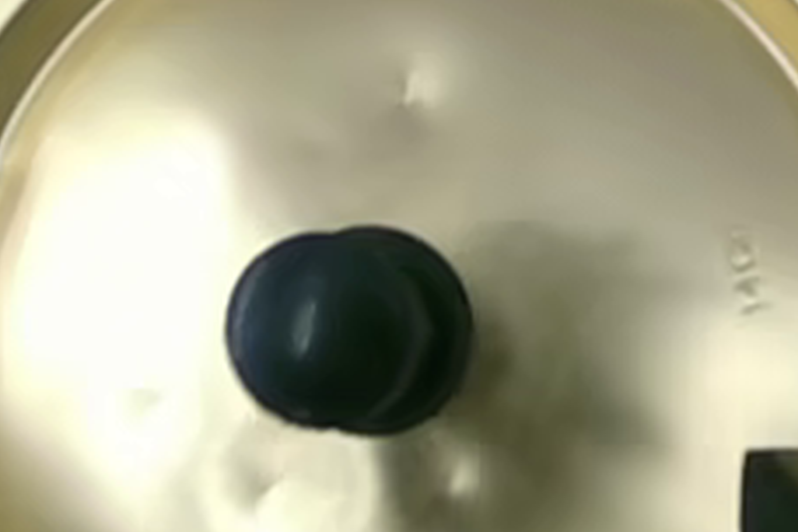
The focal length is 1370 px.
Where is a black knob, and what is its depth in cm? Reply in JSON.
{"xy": [351, 323], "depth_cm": 15.5}
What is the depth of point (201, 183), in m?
0.19
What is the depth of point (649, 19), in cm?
18.5
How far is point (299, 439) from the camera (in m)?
0.18
